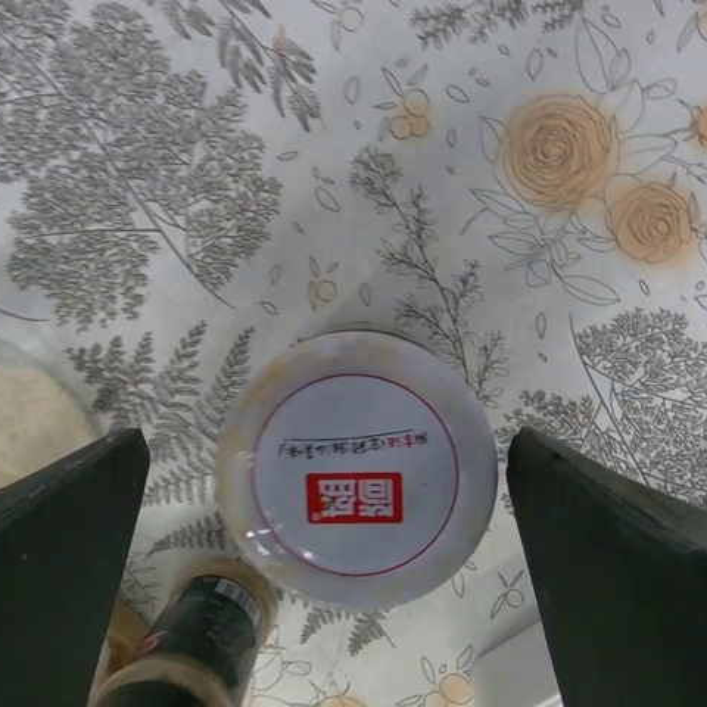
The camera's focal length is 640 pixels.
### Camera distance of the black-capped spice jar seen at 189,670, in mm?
Around 167 millimeters.

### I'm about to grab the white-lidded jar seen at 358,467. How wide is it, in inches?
Around 2.4 inches.

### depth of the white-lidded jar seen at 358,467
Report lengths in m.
Around 0.135 meters.

